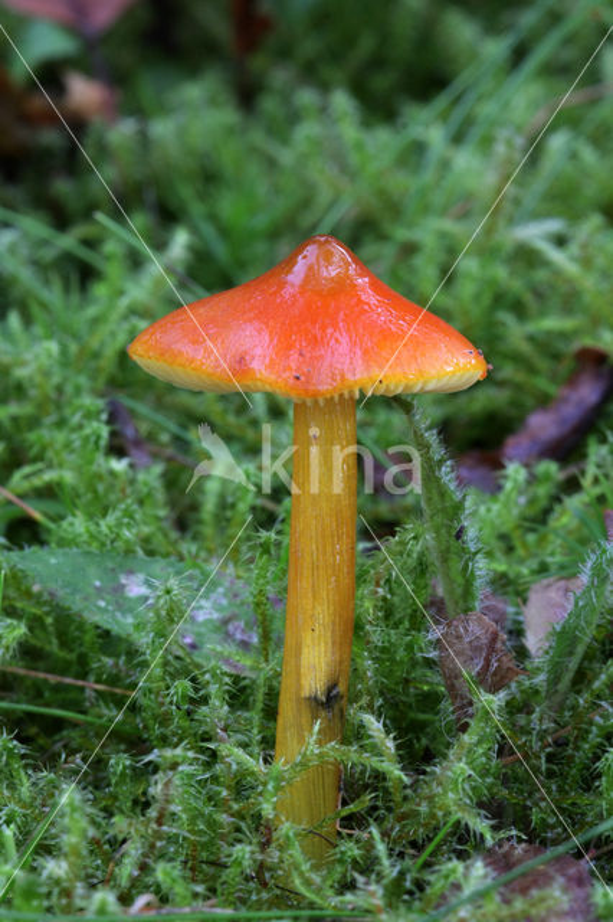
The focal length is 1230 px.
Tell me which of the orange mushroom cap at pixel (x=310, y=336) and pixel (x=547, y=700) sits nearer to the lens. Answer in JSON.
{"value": "orange mushroom cap at pixel (x=310, y=336)"}

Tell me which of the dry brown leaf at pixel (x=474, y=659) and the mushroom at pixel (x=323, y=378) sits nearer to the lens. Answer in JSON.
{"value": "mushroom"}

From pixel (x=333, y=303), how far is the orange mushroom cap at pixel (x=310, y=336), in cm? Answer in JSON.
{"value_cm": 0.7}

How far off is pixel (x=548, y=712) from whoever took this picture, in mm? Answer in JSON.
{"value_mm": 155}

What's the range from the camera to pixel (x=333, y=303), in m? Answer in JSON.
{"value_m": 0.139}

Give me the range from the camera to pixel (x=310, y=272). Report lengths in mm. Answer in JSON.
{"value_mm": 142}

